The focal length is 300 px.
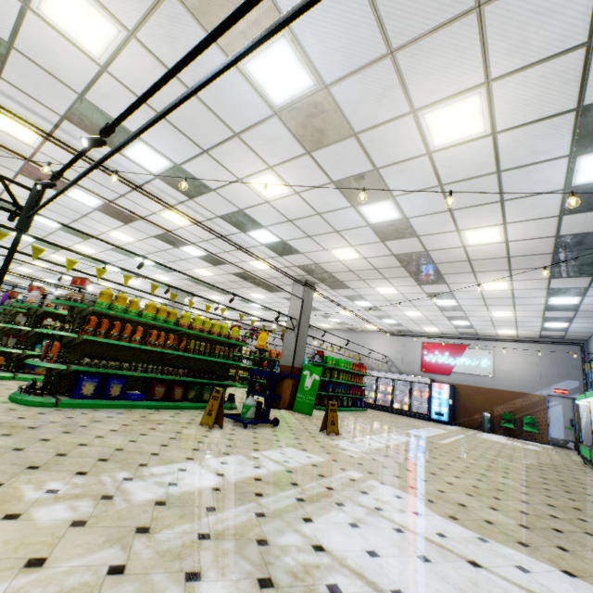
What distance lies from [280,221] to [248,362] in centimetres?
1266

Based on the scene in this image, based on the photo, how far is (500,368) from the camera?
15.7m

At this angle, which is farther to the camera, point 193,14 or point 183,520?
point 193,14

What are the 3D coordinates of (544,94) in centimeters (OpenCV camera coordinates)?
(302, -247, 362)

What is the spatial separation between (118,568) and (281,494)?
5.87 feet

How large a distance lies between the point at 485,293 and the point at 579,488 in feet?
19.6

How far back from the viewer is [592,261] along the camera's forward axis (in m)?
7.17

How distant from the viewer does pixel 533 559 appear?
2.70m

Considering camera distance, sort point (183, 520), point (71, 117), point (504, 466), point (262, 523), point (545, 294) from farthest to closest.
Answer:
1. point (545, 294)
2. point (504, 466)
3. point (71, 117)
4. point (262, 523)
5. point (183, 520)

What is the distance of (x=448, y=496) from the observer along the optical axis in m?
4.08

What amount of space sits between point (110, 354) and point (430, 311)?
12.4 metres

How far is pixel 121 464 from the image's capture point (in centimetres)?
330

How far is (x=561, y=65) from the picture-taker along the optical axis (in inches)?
130

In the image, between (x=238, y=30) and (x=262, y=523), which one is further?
(x=238, y=30)

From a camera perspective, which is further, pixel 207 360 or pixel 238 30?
pixel 207 360

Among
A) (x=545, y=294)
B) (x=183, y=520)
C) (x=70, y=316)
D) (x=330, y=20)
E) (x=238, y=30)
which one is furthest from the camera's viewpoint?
(x=545, y=294)

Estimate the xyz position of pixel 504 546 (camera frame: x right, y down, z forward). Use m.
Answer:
(2.00, 2.41, 2.86)

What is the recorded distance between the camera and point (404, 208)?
6.32 m

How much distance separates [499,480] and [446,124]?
618cm

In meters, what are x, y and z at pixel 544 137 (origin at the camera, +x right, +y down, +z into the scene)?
(3.49, -2.24, 4.18)

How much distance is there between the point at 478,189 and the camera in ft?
17.7

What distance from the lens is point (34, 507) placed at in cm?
222

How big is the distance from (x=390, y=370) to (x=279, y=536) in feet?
58.9
